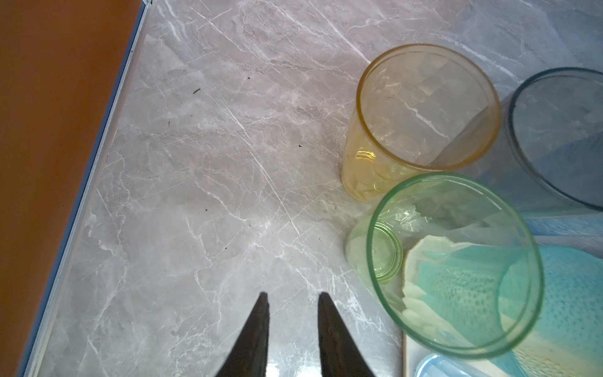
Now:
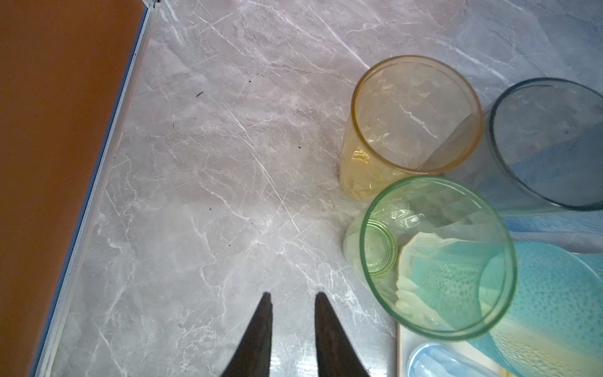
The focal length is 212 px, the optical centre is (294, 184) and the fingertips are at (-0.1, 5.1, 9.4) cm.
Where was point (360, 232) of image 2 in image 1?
[367, 234]
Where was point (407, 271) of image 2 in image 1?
[414, 277]
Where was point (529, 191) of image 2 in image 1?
[553, 189]
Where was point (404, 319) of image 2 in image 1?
[414, 332]
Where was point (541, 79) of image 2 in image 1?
[564, 69]
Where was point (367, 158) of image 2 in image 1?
[372, 157]
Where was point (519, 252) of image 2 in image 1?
[542, 258]
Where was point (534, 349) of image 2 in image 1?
[555, 365]
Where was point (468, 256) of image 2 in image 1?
[484, 262]
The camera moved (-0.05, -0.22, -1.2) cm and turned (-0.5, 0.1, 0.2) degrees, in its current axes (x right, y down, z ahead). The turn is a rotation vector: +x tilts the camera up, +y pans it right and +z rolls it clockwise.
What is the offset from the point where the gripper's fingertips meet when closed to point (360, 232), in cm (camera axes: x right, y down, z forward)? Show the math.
Same point in image 1: (367, 234)
Lens distortion: small
With the camera's turn undone = (367, 234) rotated by (0.5, -0.1, -0.2) degrees = (367, 232)
Shift in x = 367 - 360 = 7 px, too small to triangulate
Depth ~ 12.4 cm
Right of the camera ~ 3.9 cm
Down from the camera ~ 2.6 cm
From the fingertips = (right, down, depth) - fingertips = (3.9, 2.6, 12.4) - (-0.1, 5.1, 9.4) = (4.0, -2.5, 3.0) cm
Between the fingers? no
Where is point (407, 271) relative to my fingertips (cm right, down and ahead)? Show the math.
Same point in image 1: (414, 277)
Lens distortion: small
With the camera's turn undone = (414, 277) rotated by (0.5, -0.1, -0.2) degrees = (413, 274)
Shift in x = 413 - 407 = 6 px, too small to triangulate
Depth ~ 23.5 cm
Right of the camera ~ 12.6 cm
Down from the camera ~ 9.1 cm
From the fingertips = (right, down, depth) - fingertips = (12.6, 9.1, 23.5) - (-0.1, 5.1, 9.4) = (12.7, 4.0, 14.1) cm
Between the fingers? no
